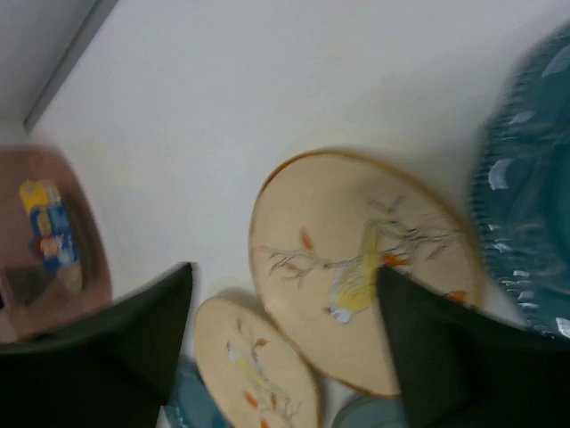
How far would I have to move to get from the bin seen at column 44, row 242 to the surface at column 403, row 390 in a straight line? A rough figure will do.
about 61 centimetres
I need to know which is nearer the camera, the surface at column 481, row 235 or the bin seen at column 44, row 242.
the surface at column 481, row 235
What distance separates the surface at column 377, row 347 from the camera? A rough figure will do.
about 28 centimetres
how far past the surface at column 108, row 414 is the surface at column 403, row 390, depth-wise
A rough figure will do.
about 4 centimetres
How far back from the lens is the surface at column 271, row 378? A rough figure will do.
about 39 centimetres
